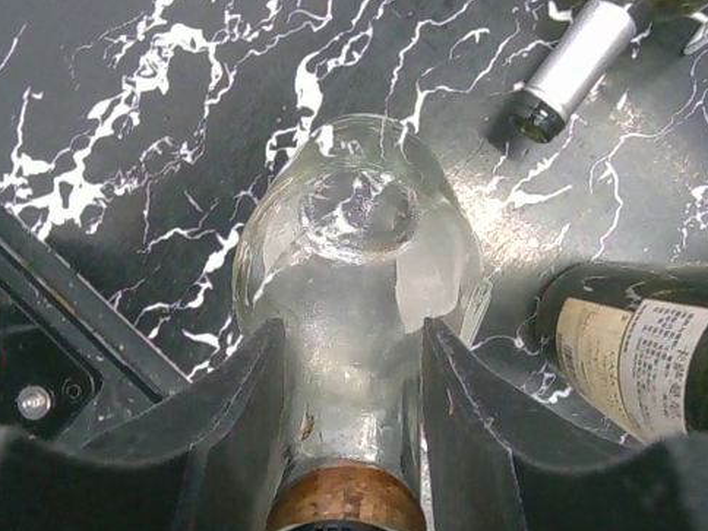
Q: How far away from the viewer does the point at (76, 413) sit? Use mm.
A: 350
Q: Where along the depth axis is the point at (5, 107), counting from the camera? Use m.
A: 0.350
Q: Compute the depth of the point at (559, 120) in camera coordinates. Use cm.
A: 27.8
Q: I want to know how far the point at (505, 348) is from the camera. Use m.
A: 0.330
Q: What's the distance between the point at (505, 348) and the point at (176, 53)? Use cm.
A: 26.1
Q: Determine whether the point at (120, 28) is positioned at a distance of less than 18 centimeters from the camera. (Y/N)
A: N.
